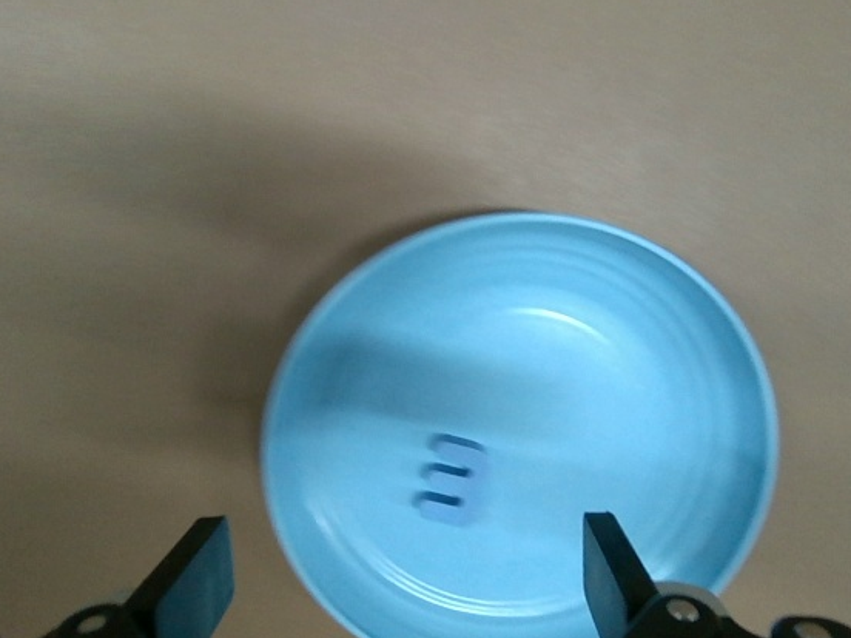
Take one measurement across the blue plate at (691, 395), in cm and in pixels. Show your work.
Actual size ≈ 19.5 cm
Edges: (287, 559), (741, 321)
Size in the image = √((741 − 287)² + (559 − 321)²) = 513 px
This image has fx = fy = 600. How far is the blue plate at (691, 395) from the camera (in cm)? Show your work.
Distance = focal length × actual size / size in the image = 600 × 19.5 / 513 = 22.8 cm
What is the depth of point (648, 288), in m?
0.226
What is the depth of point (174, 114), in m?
0.222
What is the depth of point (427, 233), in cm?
20.6
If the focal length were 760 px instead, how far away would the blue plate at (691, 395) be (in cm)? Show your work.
Distance = focal length × actual size / size in the image = 760 × 19.5 / 513 = 28.9 cm
